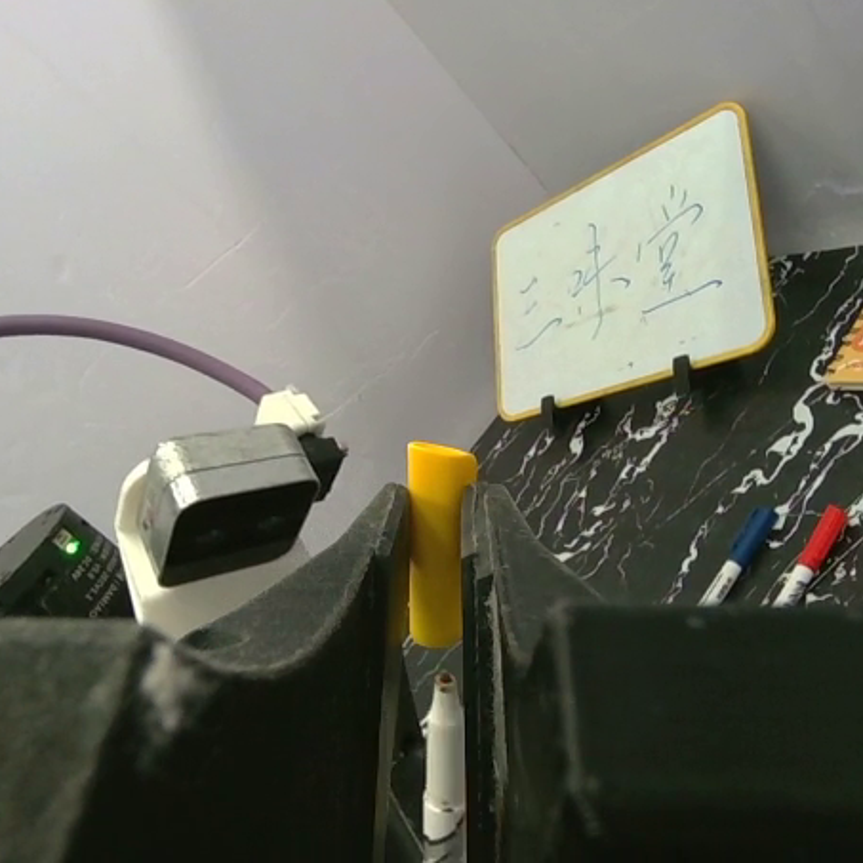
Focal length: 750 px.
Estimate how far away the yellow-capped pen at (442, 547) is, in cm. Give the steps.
True size ≈ 4.0 cm
Opposite edges: (442, 446), (442, 646)
Size in the image = 646 - 446 = 200 px
Depth = focal length * true size / size in the image = 750 * 4.0 / 200 = 15.0 cm
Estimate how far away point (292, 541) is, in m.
0.23
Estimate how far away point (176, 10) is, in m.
0.69
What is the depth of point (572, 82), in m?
0.71
